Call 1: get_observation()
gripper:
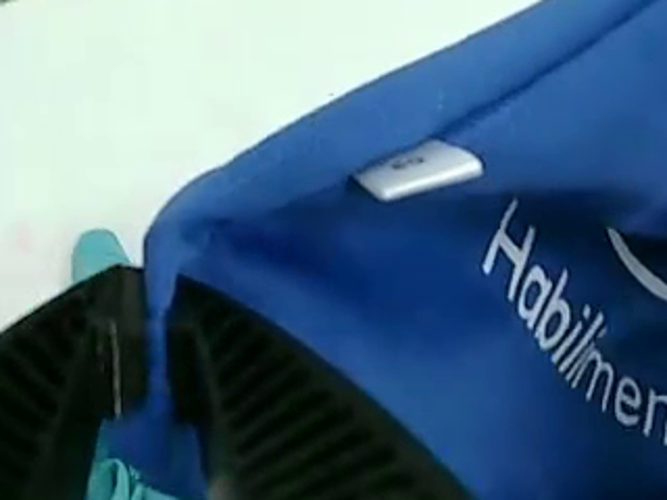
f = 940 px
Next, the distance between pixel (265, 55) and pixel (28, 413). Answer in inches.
15
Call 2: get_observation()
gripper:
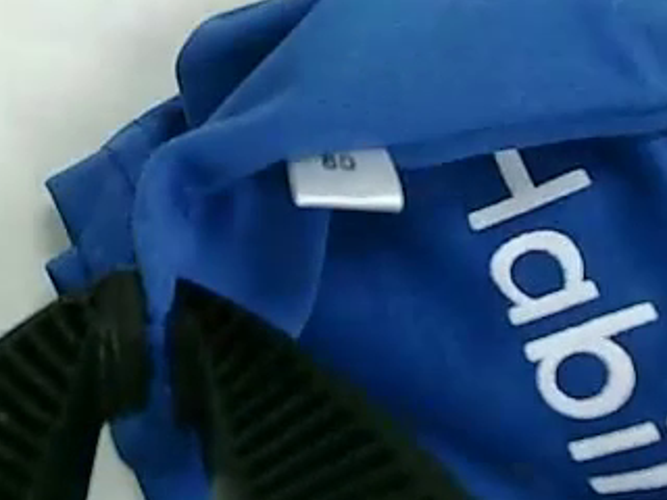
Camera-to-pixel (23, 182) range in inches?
7
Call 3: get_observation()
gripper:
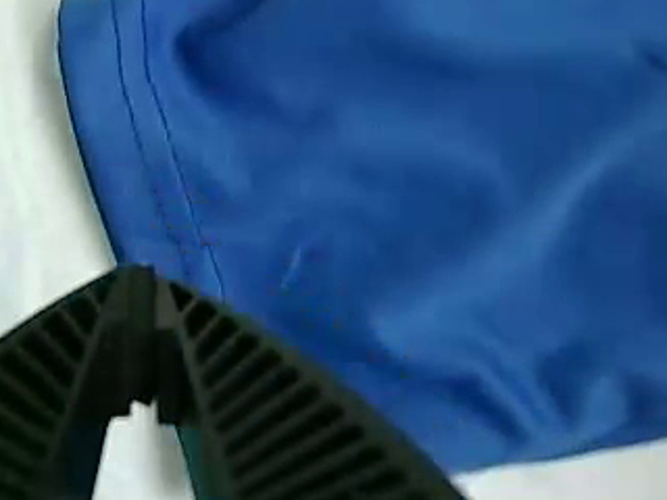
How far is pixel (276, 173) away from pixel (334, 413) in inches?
5
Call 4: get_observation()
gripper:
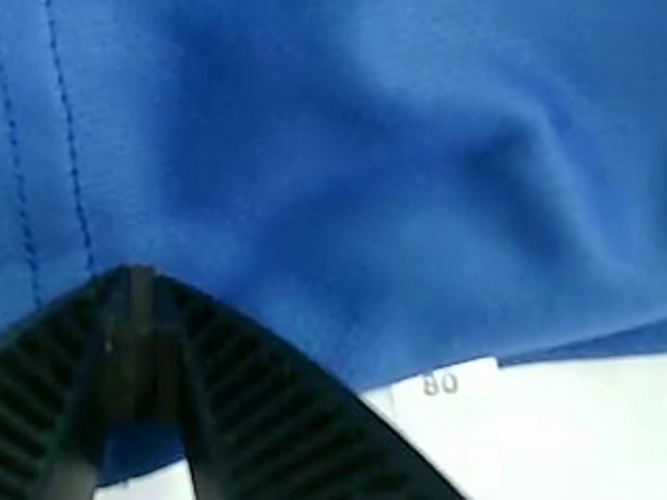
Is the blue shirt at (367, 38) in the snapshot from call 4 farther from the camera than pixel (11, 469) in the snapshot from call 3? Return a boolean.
true
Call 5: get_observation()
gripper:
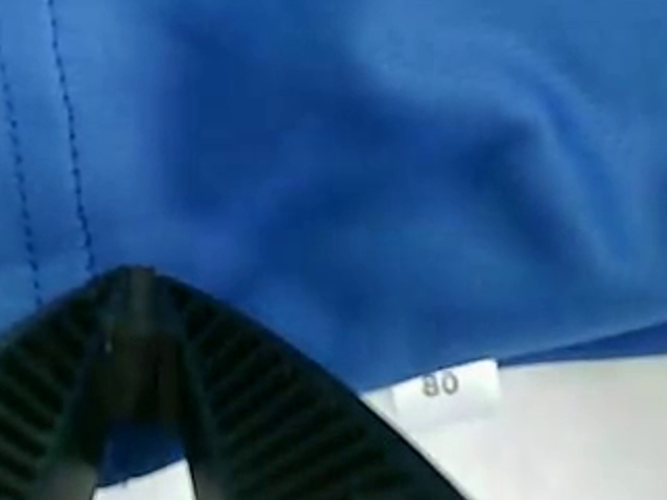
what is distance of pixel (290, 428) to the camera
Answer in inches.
4
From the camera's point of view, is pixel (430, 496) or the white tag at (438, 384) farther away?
white tag at (438, 384)
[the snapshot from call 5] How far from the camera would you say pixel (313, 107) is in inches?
5
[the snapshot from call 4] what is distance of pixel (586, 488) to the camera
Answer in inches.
5
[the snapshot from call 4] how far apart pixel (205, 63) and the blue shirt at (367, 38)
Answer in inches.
1
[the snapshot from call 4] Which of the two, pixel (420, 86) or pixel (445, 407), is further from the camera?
pixel (445, 407)
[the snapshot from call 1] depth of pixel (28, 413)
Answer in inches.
4
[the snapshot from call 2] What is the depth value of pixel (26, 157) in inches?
7
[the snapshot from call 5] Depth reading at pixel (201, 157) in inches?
5
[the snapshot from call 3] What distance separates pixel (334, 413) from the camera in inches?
4
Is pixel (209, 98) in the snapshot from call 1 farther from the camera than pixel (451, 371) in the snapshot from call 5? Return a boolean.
true
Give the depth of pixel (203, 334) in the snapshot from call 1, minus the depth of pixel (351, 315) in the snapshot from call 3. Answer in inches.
-5
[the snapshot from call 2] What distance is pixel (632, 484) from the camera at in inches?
6
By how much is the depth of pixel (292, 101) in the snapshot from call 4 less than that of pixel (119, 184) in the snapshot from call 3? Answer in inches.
4
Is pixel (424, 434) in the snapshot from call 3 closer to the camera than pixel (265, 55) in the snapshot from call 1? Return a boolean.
true
